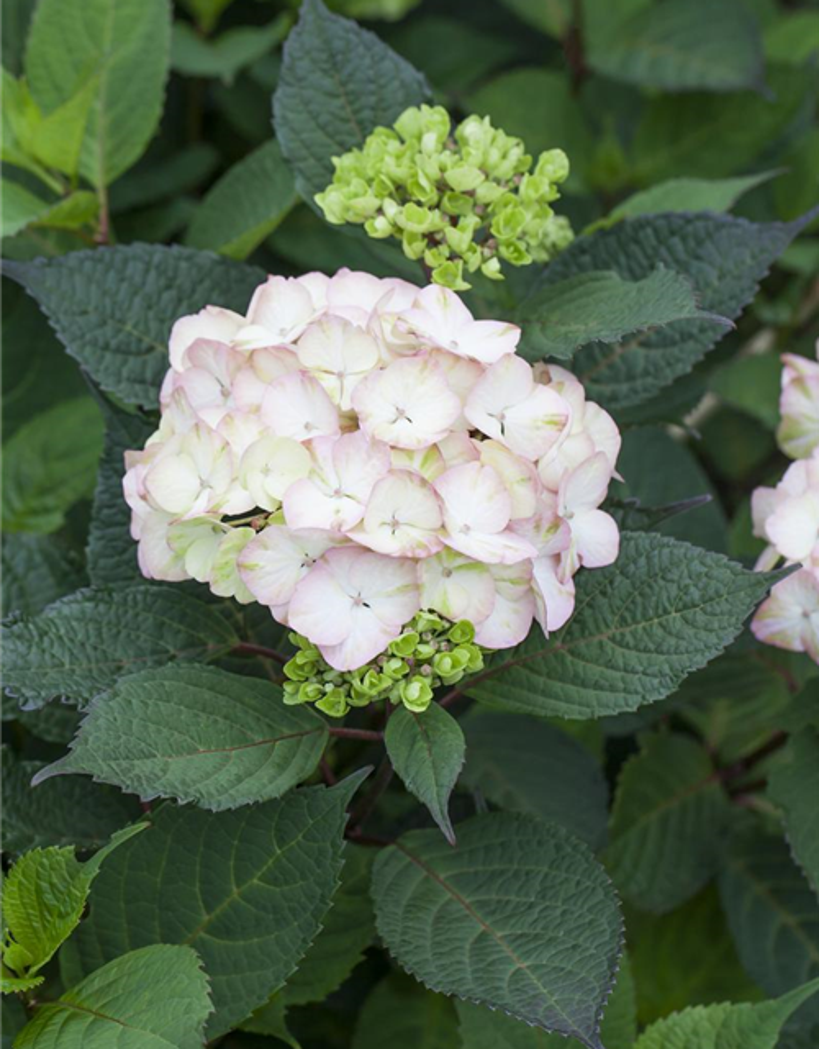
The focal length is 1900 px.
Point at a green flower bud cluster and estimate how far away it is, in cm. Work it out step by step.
Pixel: (451, 194)
Opposite edges: (336, 171), (565, 220)
Size in pixels = sqrt((565 - 336)^2 + (220 - 171)^2) = 234 px
True size: about 6.2 cm
Depth = focal length * true size / size in pixels = 1900 * 6.2 / 234 = 50.3 cm
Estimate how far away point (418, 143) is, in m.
0.510
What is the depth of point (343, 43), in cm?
56.3
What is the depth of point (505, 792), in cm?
61.7
